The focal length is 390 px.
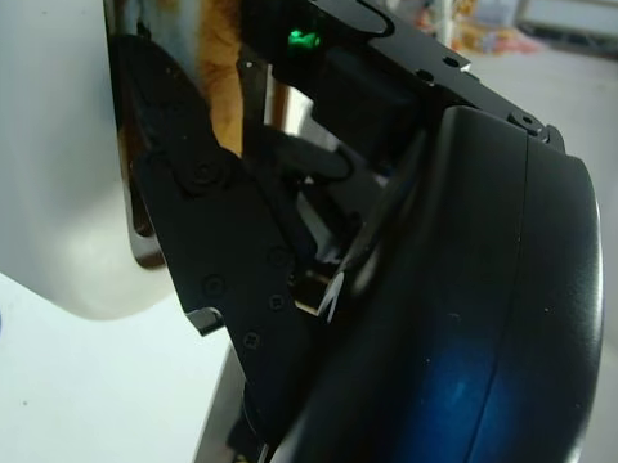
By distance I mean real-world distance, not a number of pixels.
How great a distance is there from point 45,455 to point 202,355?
0.753 feet

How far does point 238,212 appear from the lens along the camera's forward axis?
77 mm

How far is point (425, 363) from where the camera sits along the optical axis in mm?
52

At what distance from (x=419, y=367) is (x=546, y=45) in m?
4.577

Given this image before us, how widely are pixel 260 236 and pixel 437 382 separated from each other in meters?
0.040

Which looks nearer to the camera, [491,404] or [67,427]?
[491,404]

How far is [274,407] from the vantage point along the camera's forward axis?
66mm

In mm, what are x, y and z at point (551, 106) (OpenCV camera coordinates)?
(2337, -1204, 3533)

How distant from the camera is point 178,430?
0.601 meters

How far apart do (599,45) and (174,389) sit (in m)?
4.552

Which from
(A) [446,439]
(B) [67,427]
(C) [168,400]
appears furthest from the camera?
(C) [168,400]

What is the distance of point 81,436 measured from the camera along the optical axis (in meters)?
0.399

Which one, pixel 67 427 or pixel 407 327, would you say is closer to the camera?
pixel 407 327

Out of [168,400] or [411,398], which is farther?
[168,400]

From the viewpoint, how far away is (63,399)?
0.356 m

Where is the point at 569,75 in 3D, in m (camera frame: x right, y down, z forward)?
(2.502, -1.496, 3.481)

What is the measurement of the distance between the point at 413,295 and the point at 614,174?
14.443ft

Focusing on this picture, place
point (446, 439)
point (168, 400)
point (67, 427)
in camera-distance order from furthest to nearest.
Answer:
1. point (168, 400)
2. point (67, 427)
3. point (446, 439)

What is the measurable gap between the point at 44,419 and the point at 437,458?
0.399 meters

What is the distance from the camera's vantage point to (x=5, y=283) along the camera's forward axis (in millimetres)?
266

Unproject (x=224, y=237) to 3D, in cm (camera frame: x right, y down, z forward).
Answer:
(-1.6, 0.1, 7.6)

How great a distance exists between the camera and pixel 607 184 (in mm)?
3447

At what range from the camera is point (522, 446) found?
5.0 centimetres
